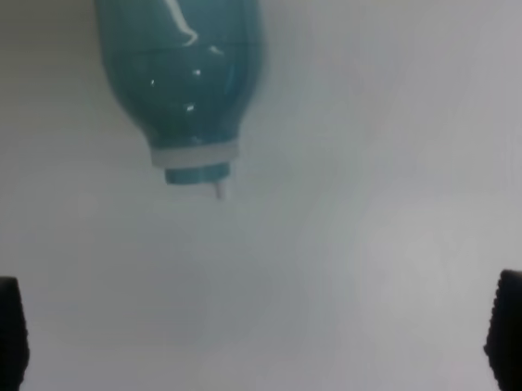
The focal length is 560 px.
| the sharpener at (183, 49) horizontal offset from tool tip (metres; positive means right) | -0.028 |
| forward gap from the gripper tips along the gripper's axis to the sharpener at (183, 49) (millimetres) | 92 |
